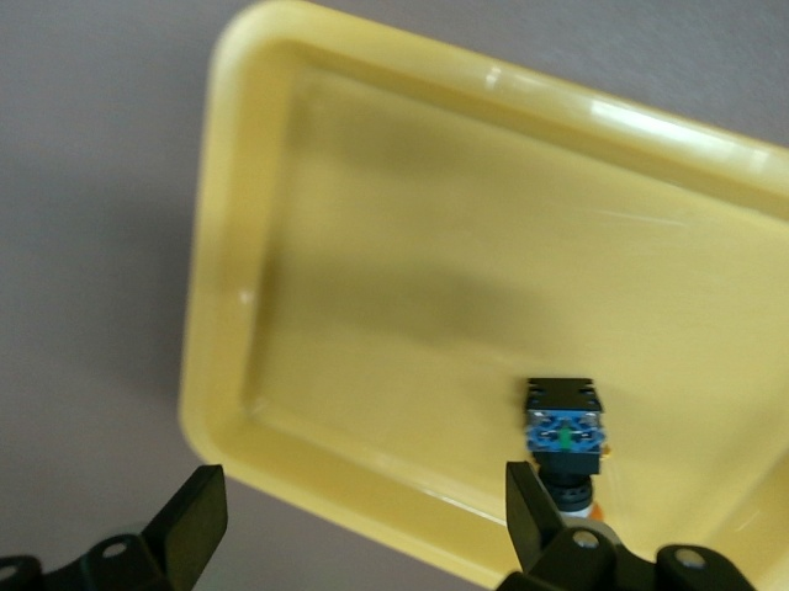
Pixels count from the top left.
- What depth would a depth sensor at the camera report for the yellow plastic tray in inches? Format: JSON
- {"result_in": 9.4}
